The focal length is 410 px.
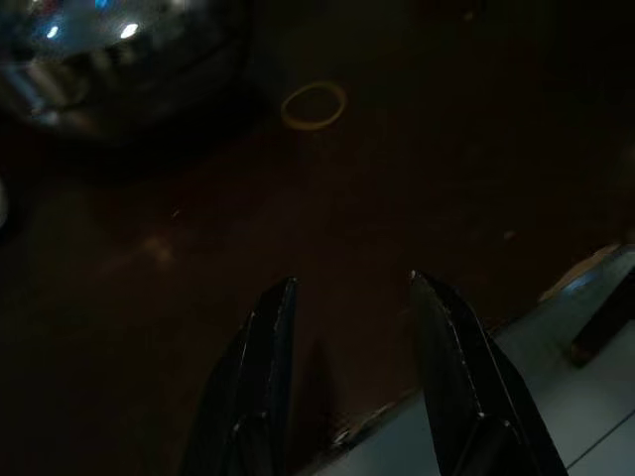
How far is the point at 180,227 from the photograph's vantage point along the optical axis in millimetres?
227

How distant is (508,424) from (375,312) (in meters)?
0.090

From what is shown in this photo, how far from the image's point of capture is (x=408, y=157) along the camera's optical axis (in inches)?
8.28

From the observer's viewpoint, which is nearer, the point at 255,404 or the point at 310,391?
the point at 255,404

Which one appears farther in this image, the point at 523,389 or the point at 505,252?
the point at 505,252

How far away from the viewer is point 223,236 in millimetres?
204

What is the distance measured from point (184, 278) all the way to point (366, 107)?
5.55 inches

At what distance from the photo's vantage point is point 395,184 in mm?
202

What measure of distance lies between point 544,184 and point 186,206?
0.186 metres

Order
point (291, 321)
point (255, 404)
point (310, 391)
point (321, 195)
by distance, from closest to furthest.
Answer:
point (255, 404) < point (291, 321) < point (310, 391) < point (321, 195)

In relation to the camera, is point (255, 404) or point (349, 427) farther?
point (349, 427)

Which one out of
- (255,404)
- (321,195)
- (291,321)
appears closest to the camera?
(255,404)

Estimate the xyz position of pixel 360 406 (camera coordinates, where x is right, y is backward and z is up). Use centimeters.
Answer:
(1.3, -14.4, -5.9)

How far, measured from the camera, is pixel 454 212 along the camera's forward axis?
184 mm

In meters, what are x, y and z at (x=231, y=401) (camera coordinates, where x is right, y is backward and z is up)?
(-0.015, -0.069, -0.027)

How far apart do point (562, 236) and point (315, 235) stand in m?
0.103

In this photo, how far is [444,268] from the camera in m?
0.166

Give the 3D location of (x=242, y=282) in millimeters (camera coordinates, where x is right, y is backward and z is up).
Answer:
(-35, -179, -19)

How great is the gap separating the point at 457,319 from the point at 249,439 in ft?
0.153

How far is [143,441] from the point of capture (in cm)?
15.6

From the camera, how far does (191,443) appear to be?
0.067 m

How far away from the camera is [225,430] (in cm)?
6.6

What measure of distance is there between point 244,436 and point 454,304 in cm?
5.1
